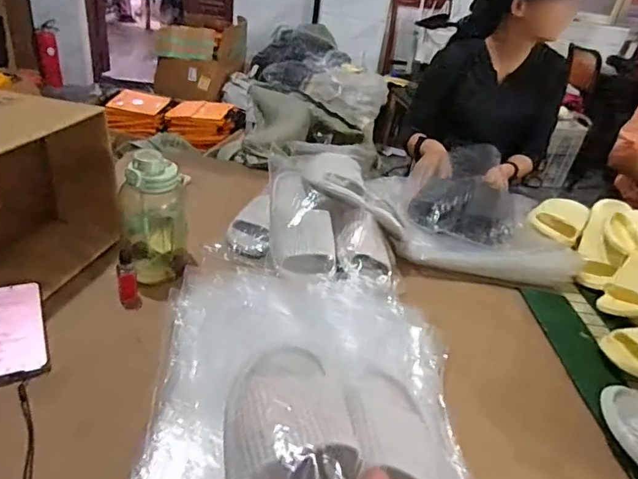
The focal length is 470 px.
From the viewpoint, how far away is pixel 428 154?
4.307ft

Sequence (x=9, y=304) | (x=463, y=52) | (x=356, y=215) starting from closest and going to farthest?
1. (x=9, y=304)
2. (x=356, y=215)
3. (x=463, y=52)

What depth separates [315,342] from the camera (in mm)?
652

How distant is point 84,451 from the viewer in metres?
0.607

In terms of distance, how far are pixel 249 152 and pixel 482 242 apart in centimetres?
63.2

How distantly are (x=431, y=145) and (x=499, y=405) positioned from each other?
0.761m

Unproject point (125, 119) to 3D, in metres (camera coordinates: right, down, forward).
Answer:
(-0.964, -0.597, 2.311)

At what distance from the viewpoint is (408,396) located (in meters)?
0.564

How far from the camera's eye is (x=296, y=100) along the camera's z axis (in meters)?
1.646

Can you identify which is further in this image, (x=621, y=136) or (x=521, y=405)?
(x=621, y=136)

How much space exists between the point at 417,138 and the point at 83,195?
94.8 centimetres

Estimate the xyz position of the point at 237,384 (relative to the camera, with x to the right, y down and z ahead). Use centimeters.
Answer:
(-8.3, 14.7, 48.2)

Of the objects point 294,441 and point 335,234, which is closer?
point 294,441

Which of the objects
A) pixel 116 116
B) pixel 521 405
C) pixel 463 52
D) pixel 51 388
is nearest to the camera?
pixel 51 388

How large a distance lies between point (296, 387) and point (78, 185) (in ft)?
1.838

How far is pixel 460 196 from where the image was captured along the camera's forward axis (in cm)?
107.8

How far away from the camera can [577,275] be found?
988mm

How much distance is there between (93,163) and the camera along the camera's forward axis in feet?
2.602

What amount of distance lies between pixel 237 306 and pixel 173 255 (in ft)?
0.565

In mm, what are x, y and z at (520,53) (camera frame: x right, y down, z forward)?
(572, -531, 1363)

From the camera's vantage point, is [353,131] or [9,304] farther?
[353,131]

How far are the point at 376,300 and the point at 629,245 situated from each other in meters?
0.550

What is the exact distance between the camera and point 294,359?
0.524 metres
